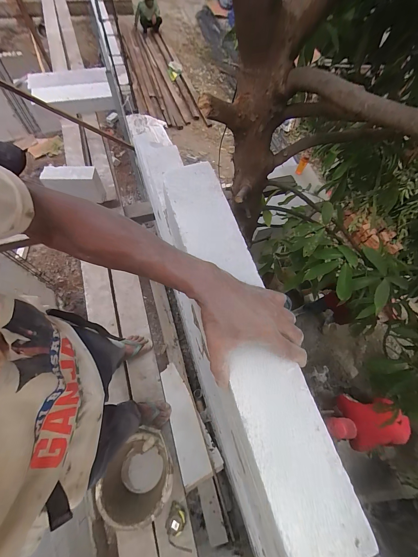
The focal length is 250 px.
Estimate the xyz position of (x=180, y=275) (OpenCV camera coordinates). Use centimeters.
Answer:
(-3.6, -0.4, 31.3)

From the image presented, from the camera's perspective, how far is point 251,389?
1.092 ft

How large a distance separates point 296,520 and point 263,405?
11.6cm

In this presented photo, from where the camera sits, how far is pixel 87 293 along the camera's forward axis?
5.023 feet

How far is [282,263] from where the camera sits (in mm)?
1943

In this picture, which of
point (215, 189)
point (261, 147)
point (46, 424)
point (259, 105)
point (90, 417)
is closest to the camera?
point (46, 424)

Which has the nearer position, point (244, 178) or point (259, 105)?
point (259, 105)

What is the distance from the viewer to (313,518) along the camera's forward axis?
280 mm

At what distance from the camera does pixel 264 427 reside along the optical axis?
1.036 ft

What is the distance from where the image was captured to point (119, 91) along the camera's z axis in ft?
7.105

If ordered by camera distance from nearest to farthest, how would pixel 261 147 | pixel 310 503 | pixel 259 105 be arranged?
pixel 310 503
pixel 259 105
pixel 261 147

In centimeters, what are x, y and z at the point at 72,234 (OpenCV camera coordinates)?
(-17.4, -5.6, 32.3)

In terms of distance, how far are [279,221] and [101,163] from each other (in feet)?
4.724

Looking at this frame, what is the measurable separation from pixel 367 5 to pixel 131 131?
5.196 ft

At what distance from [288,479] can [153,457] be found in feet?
4.006

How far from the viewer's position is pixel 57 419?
32.7cm

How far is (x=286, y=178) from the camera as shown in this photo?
2.080 m

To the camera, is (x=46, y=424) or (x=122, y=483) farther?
(x=122, y=483)

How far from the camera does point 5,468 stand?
250 mm

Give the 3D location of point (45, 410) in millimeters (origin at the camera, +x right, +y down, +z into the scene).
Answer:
(-197, 160, 306)

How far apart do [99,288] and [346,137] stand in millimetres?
1505

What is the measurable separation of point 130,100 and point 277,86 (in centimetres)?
179.1

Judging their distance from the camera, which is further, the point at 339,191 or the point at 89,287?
the point at 339,191
